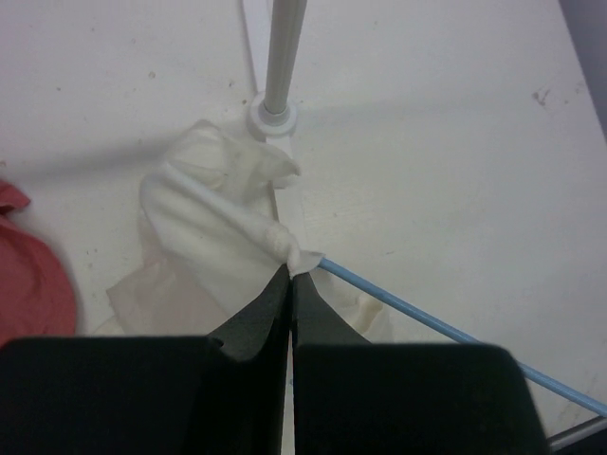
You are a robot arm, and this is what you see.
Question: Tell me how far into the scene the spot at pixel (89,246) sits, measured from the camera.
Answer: Estimated at 38cm.

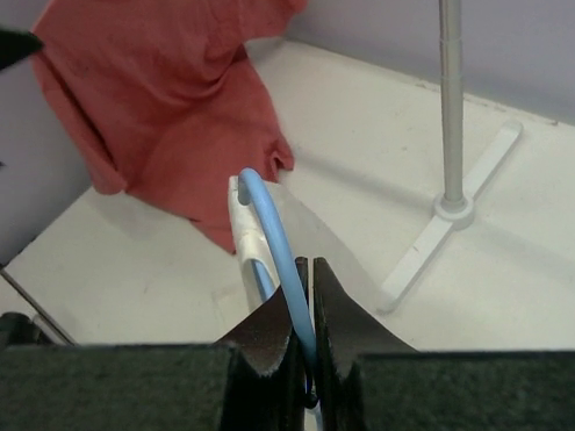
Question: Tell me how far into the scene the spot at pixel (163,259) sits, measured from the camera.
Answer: Estimated at 74cm.

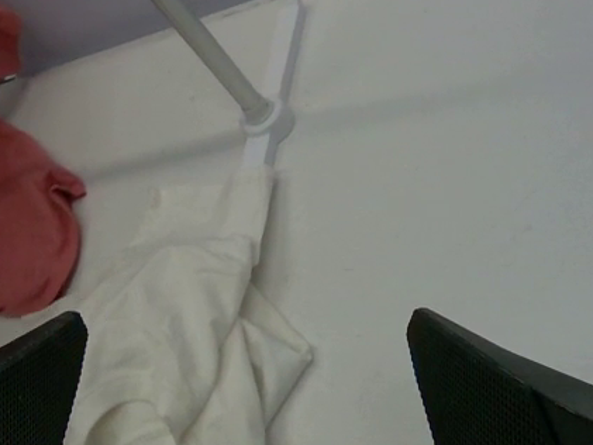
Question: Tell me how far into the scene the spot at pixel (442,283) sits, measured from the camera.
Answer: Estimated at 47cm.

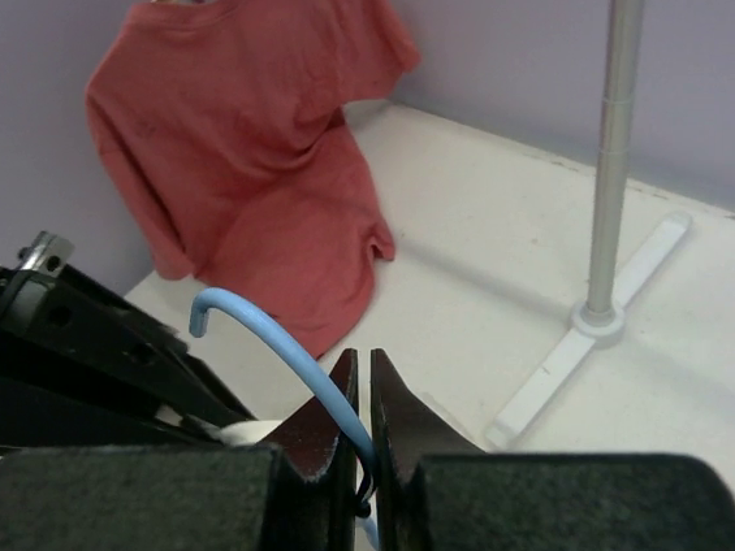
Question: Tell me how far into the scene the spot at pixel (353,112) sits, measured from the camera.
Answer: Estimated at 96cm.

